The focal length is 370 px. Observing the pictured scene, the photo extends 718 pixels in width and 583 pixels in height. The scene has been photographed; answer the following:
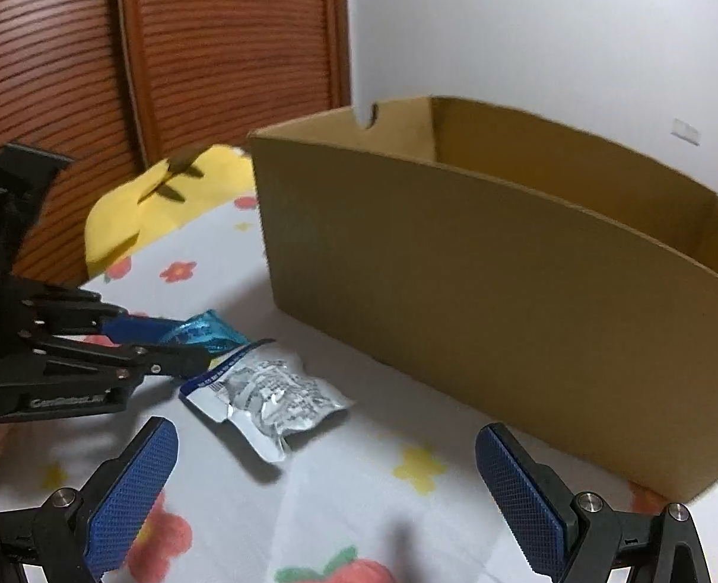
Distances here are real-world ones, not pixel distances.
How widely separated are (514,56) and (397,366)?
1953mm

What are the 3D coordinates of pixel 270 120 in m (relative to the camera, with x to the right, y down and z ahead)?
(-0.233, -0.477, 0.912)

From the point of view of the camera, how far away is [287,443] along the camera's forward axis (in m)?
0.167

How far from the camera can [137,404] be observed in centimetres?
17.8

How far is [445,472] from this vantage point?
0.155 metres

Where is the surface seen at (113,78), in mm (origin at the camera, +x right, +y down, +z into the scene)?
(-482, -450, 525)

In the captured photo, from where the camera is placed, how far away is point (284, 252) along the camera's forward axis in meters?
0.209

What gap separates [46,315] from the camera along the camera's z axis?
150mm

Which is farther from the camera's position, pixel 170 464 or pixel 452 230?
pixel 452 230

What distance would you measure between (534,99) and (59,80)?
1941 mm

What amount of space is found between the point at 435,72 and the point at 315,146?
2016 mm

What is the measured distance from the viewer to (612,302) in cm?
10.9

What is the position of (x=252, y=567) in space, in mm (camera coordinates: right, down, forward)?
(-42, 115, 115)

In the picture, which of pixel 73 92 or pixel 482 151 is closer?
pixel 482 151

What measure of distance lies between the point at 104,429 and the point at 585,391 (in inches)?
9.85

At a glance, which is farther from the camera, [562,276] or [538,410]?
[538,410]

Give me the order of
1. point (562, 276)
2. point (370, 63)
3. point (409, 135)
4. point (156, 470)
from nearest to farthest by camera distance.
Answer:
1. point (156, 470)
2. point (562, 276)
3. point (409, 135)
4. point (370, 63)

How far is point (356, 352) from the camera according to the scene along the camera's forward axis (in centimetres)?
21.8

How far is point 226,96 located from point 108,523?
920 mm

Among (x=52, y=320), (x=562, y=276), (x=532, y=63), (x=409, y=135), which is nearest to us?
(x=562, y=276)

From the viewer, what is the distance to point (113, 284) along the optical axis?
272mm

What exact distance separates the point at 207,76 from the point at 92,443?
81.7cm

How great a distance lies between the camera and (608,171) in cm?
25.9
